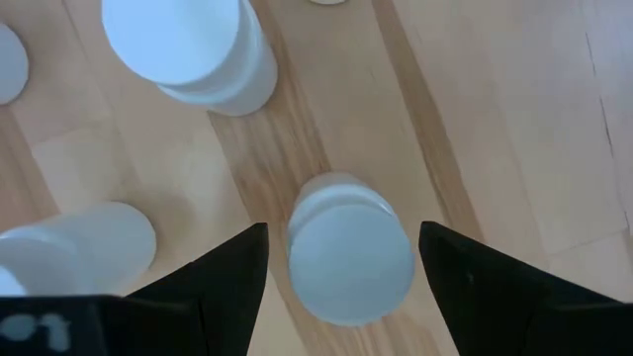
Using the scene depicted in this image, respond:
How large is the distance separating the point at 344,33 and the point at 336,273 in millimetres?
112

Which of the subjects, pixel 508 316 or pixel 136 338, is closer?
pixel 136 338

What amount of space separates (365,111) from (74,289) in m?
0.132

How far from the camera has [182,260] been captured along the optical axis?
0.527ft

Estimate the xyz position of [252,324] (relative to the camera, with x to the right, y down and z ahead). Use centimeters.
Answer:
(-1.8, 4.0, 8.8)

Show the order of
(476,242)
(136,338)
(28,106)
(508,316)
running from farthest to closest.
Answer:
(28,106)
(476,242)
(508,316)
(136,338)

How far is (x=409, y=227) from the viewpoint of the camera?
0.524 feet

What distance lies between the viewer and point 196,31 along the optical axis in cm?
8.1

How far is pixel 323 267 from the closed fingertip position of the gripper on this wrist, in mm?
24

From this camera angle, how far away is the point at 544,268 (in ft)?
0.534

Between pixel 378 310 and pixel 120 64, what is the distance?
15.5 centimetres

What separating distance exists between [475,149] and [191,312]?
0.477 feet

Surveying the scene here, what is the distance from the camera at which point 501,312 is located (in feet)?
0.217

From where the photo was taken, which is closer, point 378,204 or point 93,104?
point 378,204

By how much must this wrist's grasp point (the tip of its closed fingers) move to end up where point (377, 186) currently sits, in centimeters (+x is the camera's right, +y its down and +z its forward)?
(1.8, -1.7, 4.8)

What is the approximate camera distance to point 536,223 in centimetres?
16.0

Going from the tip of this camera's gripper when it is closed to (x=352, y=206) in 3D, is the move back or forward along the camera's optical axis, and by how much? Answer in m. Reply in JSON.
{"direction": "back", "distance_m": 0.023}

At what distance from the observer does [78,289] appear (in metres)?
0.105

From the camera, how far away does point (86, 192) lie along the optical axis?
0.513 feet

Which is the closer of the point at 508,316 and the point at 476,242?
the point at 508,316

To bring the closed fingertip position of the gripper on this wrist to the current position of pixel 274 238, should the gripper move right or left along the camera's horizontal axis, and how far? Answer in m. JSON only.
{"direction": "left", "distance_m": 0.032}

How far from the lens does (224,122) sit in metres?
0.153

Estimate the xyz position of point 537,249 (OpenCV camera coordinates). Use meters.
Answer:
(0.111, 0.035, 0.161)

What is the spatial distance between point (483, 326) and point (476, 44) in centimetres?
13.0

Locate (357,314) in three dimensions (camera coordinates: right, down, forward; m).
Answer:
(0.011, 0.038, 0.090)

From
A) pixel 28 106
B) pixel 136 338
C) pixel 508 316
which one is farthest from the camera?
pixel 28 106
